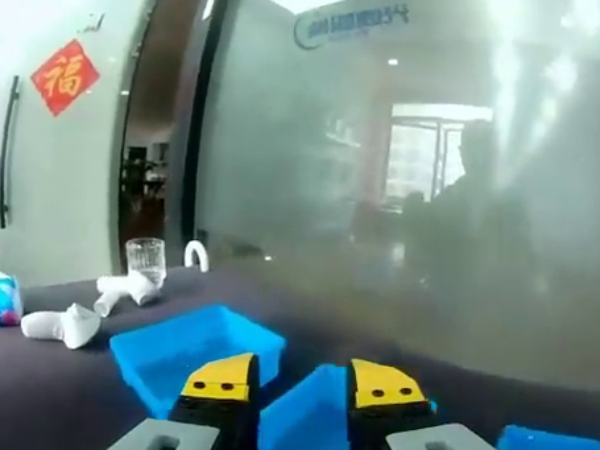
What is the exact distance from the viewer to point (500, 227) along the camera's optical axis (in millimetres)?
294

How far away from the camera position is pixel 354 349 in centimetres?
36.6

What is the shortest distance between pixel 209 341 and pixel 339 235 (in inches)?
10.14

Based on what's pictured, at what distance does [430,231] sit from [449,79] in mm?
220

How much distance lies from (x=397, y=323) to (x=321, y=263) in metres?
0.17

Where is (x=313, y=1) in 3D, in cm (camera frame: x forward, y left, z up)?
(43.6, -2.2, 45.5)

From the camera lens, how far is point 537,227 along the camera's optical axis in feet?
0.85

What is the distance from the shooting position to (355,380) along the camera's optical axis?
0.09 metres

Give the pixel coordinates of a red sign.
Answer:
(65, 75)

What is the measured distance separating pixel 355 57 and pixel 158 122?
1051 millimetres

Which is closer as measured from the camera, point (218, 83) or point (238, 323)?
point (238, 323)

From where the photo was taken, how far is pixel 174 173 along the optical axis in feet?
2.23

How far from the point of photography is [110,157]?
1.23 m

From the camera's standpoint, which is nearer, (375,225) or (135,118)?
(375,225)

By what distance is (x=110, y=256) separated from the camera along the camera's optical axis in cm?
132.2

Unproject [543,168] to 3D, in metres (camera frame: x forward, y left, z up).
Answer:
(0.247, -0.306, 0.073)

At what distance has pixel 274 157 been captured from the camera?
525 millimetres

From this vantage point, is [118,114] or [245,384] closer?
[245,384]
